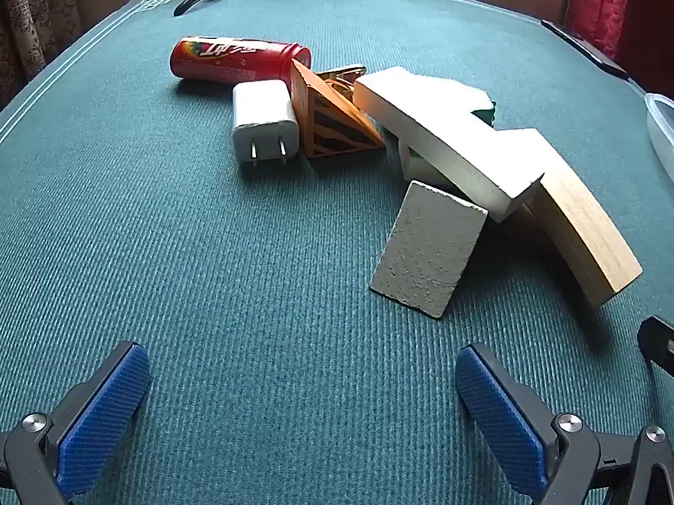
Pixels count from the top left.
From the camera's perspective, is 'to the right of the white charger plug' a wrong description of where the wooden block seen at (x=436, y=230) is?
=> no
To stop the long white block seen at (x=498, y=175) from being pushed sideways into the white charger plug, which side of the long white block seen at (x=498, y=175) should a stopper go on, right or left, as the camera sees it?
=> left
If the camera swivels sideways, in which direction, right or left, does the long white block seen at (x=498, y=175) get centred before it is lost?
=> right
